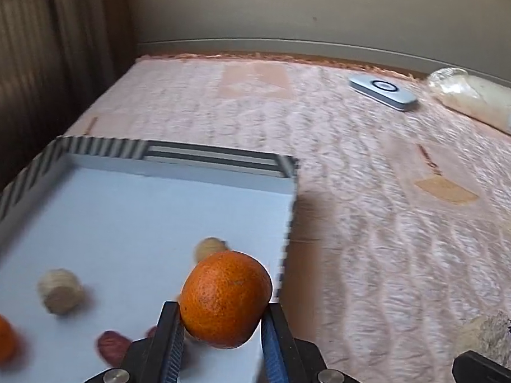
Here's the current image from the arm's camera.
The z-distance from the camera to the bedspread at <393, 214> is 26.1 centimeters.
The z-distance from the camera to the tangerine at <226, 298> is 10.4 centimeters.
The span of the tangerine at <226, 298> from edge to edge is 2.7 centimeters.
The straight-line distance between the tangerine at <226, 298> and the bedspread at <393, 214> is 21.5 centimeters.
